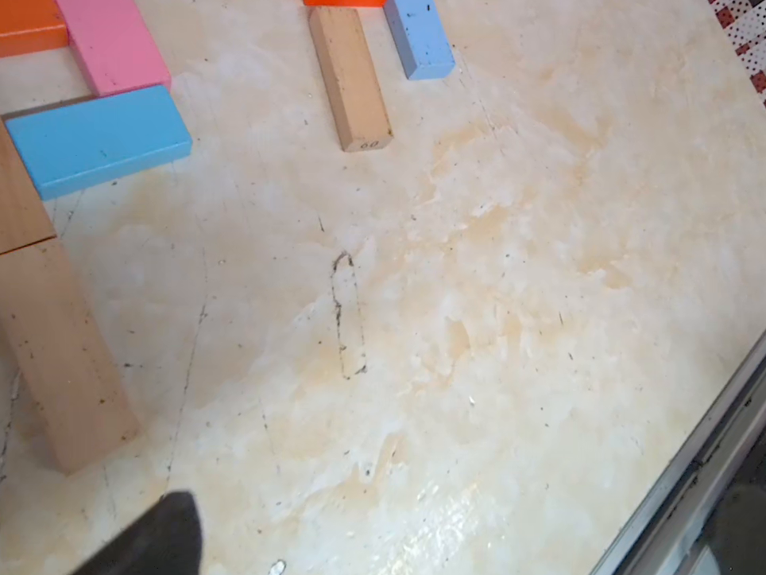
up or down in the picture so the gripper points at the pink block at (114, 45)
up
What vertical offset, in the gripper frame, lies between the light blue block at (82, 145) and the gripper's approach axis (mm)?
17 mm up
Lateral offset, tool tip to the pink block at (114, 45) (mm)?
146 mm left
how far forward along the gripper's axis is the pink block at (114, 45) relative to the finger tips
In mm, please.
around 171 mm
Side of the light blue block at (82, 145) with respect to the end effector: left or right?
left
How far ahead along the tool axis is the light blue block at (82, 145) from the TCP (mm)?
around 137 mm
